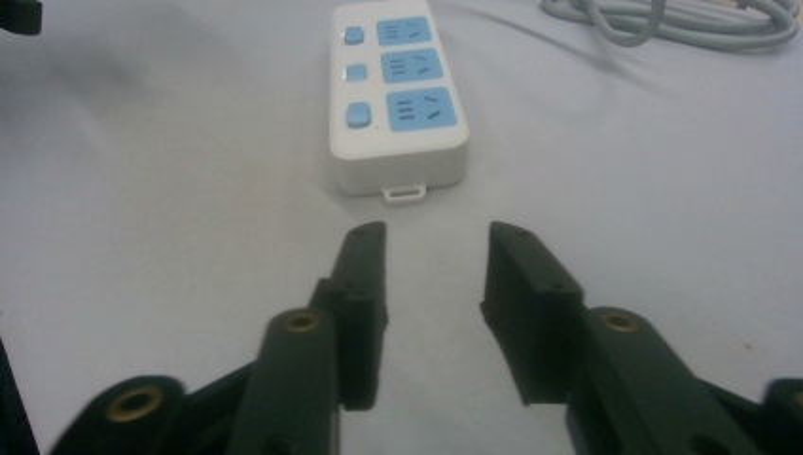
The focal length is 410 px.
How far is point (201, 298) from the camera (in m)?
0.192
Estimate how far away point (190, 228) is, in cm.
21.8
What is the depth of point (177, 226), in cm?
21.9
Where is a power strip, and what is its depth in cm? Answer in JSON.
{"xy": [398, 99], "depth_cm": 22.5}
